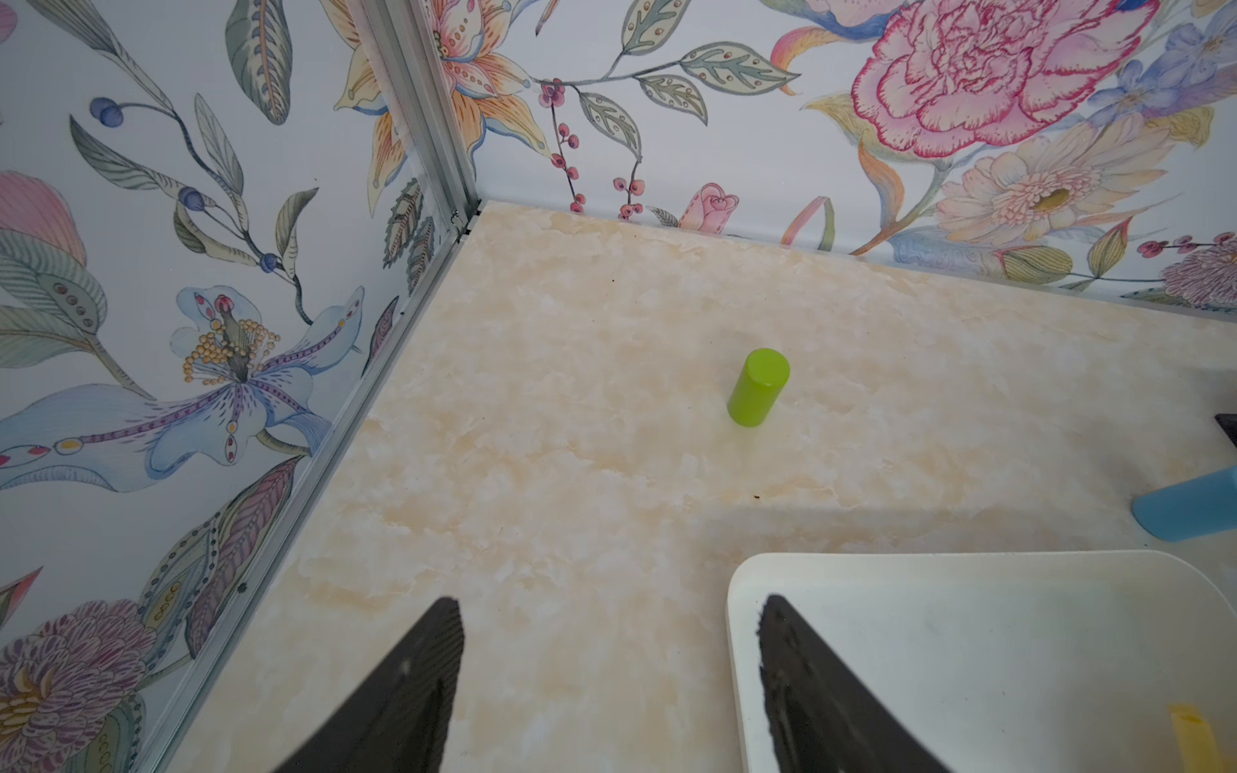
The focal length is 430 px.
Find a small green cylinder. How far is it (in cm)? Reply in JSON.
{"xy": [767, 368], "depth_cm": 28.9}
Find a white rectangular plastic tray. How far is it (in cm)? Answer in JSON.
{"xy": [1028, 658], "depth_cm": 25.3}
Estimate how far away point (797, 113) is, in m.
0.360
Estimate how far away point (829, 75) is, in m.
0.333
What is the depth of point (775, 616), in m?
0.088
